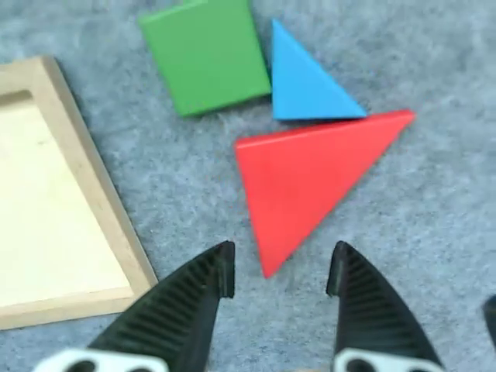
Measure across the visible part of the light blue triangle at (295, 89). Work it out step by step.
True size: about 2.2 cm
Endpoints: (273, 112), (320, 66)
Size in the image = sqrt((320 - 273)^2 + (112 - 66)^2) = 66 px
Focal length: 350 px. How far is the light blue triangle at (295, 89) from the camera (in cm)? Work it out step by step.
Distance = focal length * true size / size in the image = 350 * 2.2 / 66 = 11.7 cm
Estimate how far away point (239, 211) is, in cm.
15.7
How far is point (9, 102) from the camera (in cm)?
13.2
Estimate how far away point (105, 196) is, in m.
0.143
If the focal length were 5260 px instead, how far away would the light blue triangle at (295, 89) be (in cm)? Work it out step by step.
Distance = focal length * true size / size in the image = 5260 * 2.2 / 66 = 175.3 cm
